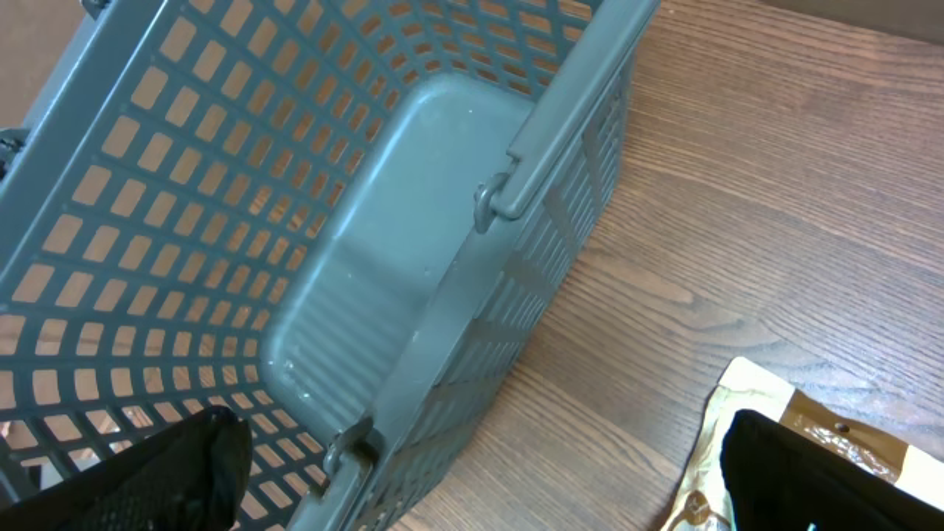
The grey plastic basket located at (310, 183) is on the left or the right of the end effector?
left
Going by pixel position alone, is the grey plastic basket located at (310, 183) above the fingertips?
yes
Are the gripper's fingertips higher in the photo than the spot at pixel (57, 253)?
no
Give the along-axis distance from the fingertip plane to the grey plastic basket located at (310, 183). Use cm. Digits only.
35.6
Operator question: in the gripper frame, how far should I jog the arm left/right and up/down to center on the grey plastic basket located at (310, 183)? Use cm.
left by 15.0 and down by 5.3
